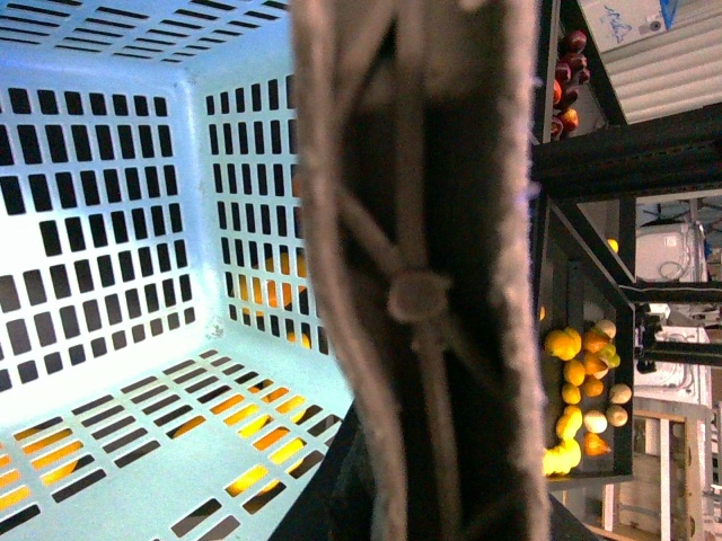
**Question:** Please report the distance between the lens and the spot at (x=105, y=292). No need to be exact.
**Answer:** 11 inches

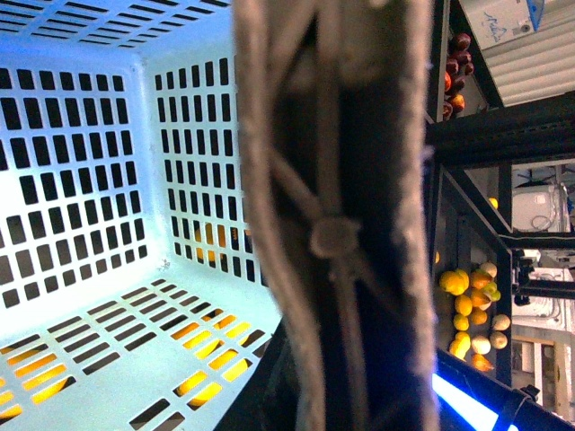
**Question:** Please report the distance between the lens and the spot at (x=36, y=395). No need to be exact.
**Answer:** 9 inches

